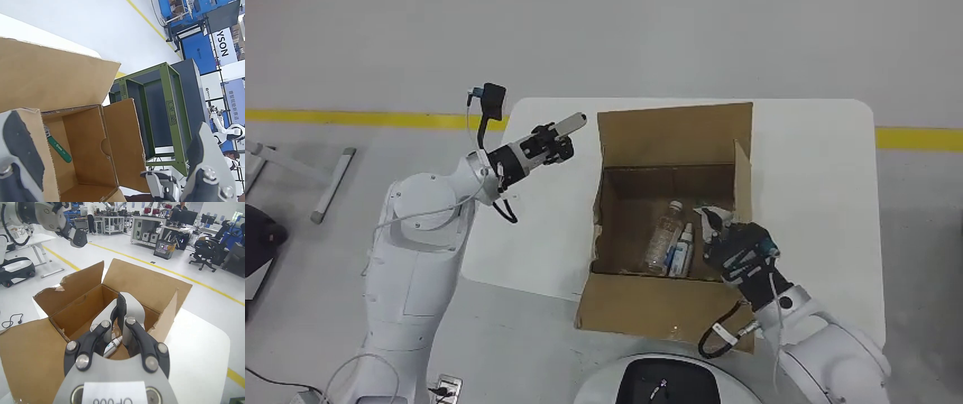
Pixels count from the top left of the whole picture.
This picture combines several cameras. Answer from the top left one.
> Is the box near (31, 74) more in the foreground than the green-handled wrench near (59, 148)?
Yes
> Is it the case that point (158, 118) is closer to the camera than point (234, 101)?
Yes
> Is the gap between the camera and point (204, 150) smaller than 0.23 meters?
Yes
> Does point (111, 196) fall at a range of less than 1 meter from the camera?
Yes
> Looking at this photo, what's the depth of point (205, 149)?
0.098 meters
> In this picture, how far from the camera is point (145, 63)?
3.470 meters
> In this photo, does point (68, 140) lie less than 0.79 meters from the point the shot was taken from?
Yes
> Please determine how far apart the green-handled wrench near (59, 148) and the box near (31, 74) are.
0.295 meters
